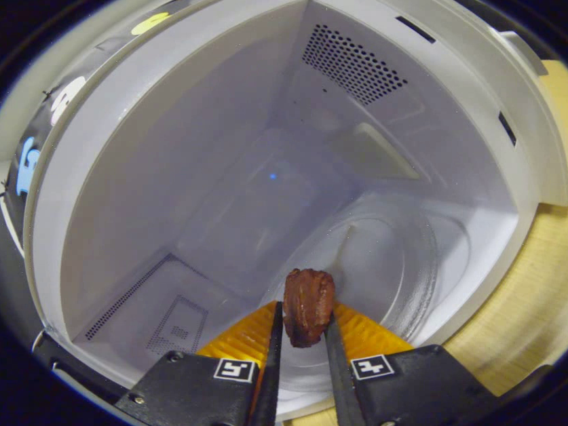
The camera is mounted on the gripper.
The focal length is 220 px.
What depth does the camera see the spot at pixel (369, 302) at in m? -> 0.156 m
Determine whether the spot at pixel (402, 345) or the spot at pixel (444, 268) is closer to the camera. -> the spot at pixel (402, 345)
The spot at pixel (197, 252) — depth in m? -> 0.312 m
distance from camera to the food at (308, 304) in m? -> 0.112 m
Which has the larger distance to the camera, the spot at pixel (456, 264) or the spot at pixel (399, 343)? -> the spot at pixel (456, 264)
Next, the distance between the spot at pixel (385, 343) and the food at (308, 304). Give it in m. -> 0.051 m
